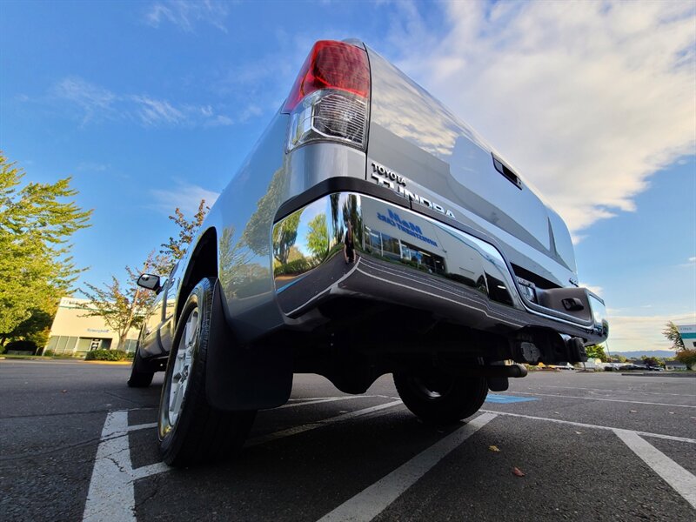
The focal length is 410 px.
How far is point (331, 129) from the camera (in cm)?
168.7
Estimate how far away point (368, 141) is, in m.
1.717
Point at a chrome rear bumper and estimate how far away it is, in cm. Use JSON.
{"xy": [416, 271], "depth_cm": 156.5}
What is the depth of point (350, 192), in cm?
151.9
